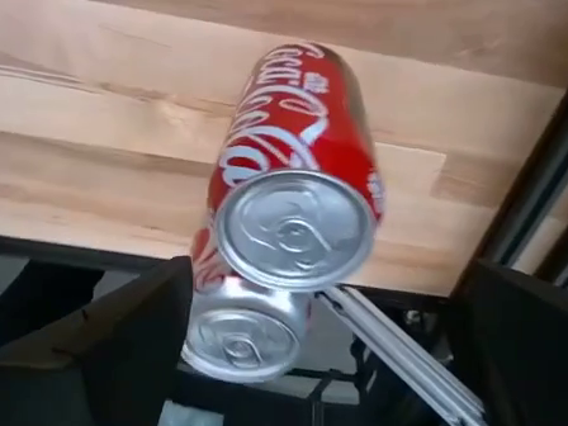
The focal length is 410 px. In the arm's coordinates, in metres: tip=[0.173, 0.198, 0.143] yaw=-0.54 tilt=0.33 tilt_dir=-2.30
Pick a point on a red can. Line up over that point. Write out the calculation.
Red can: at (301, 165)
Where the gripper would land: (340, 199)
Error right in the picture ≈ -0.013 m
Error up in the picture ≈ 0.011 m
Picture right, in the arm's axes = (cos(yaw), sin(yaw)) = (cos(-0.54), sin(-0.54)) = (0.858, -0.514)
Picture up, in the arm's axes = (-sin(yaw), cos(yaw)) = (0.514, 0.858)
Move = error right * picture right + error up * picture up = -0.013 * (0.858, -0.514) + 0.011 * (0.514, 0.858) = (-0.005, 0.016) m
Goal = tip + move = (0.173, 0.198) + (-0.005, 0.016) = (0.168, 0.214) m
Distance to move = sqrt((-0.005)^2 + 0.016^2) = 0.017 m
Lined up before the move (within 0.02 m)? 0.017 < 0.02, so yes
